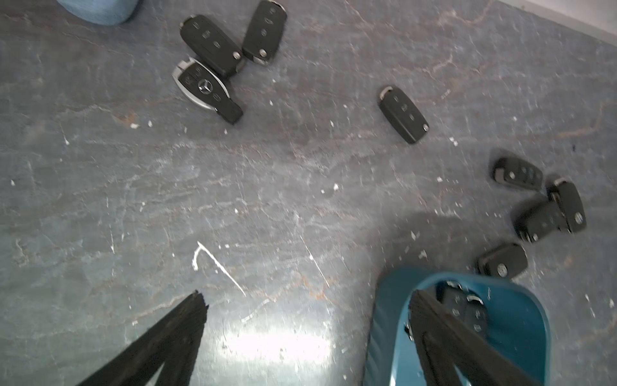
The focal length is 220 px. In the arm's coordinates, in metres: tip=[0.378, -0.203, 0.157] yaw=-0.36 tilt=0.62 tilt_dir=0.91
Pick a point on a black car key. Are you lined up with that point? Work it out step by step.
Black car key: at (403, 115)
Where the gripper would land if it went straight down: (281, 251)
Offset right in the picture ≈ 0.139 m
Offset up in the picture ≈ 0.142 m
Picture right, in the arm's axes = (cos(yaw), sin(yaw)) = (cos(-0.36), sin(-0.36)) = (0.936, -0.352)
Picture up, in the arm's axes = (-sin(yaw), cos(yaw)) = (0.352, 0.936)
Move = offset right * picture right + offset up * picture up = 0.139 * (0.936, -0.352) + 0.142 * (0.352, 0.936) = (0.180, 0.084) m
Goal = tip + move = (0.378, -0.203) + (0.180, 0.084) = (0.558, -0.119) m
Distance to move = sqrt(0.180^2 + 0.084^2) = 0.199 m
Lined up (within 0.02 m)? 0.199 >= 0.02, so no
